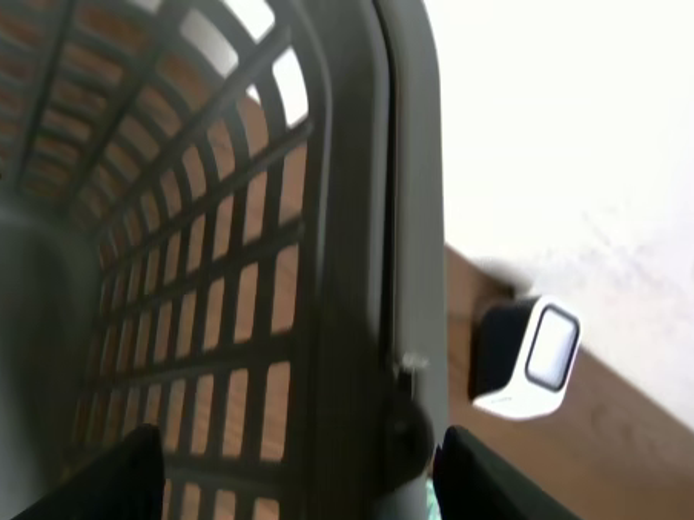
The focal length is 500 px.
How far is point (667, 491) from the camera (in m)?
0.733
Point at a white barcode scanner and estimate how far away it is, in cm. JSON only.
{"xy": [527, 339], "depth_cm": 50.1}
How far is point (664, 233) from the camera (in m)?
0.473
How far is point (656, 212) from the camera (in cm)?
45.3
